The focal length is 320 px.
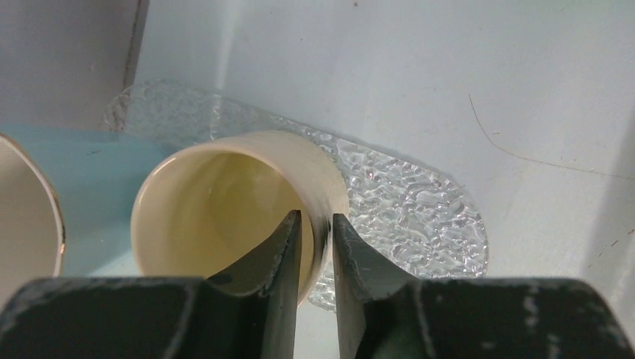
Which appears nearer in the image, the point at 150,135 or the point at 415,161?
the point at 415,161

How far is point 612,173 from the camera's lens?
193mm

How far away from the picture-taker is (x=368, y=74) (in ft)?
0.685

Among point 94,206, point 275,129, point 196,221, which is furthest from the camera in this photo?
point 275,129

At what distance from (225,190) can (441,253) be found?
0.152 meters

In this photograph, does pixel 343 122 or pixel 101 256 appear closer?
pixel 101 256

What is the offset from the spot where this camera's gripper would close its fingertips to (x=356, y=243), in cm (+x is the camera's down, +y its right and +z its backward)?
(0.1, 1.3, 4.7)

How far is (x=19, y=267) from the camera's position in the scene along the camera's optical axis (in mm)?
150

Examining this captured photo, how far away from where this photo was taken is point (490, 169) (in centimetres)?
20.4

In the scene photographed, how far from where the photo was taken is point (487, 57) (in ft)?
0.644

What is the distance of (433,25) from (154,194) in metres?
0.188

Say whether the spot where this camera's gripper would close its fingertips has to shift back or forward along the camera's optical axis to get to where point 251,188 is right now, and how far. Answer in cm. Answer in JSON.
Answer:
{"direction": "forward", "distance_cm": 7.4}

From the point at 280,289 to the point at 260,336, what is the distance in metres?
0.024

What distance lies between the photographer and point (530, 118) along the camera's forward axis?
0.646 feet

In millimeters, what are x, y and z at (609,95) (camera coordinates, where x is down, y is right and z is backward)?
(-50, 171, -188)

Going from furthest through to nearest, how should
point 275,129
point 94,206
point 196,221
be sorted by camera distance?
1. point 275,129
2. point 196,221
3. point 94,206

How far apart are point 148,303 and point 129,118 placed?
24.8 cm

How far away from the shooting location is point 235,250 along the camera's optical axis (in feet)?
0.743

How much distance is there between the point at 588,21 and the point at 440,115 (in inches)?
3.78

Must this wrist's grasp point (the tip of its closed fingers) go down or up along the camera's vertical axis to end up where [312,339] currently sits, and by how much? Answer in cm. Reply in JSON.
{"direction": "down", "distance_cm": 9.9}

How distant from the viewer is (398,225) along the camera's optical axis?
217 mm

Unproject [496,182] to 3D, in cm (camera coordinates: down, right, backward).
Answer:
(0.2, 11.3, -20.4)

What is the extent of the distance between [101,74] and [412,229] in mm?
256

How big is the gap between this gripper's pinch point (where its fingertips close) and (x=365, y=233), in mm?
81

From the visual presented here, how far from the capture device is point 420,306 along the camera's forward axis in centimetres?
3.6

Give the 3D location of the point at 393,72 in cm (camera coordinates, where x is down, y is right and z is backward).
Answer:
(-6.9, 4.7, -20.6)
